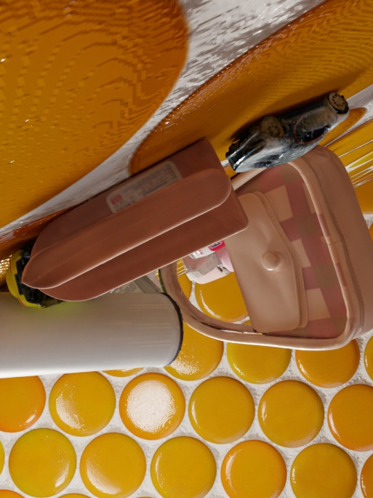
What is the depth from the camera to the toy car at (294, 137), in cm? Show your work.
Edge pixels: (225, 158), (349, 112)
Actual size parallel to the image plane: about 9.6 cm
Size in the image = sqrt((349 - 225)^2 + (158 - 112)^2) = 132 px
Focal length: about 630 px
Distance = focal length * actual size / size in the image = 630 * 9.6 / 132 = 45.8 cm
